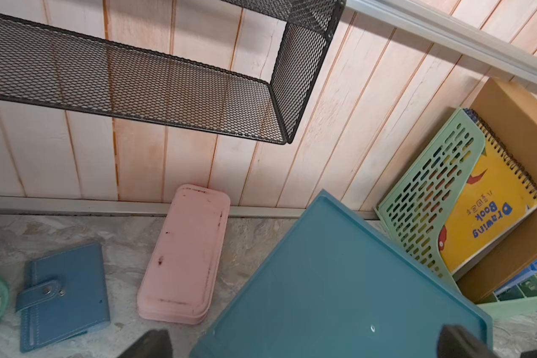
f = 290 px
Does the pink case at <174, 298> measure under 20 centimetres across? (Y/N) Y.
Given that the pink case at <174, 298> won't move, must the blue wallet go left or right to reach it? Right.
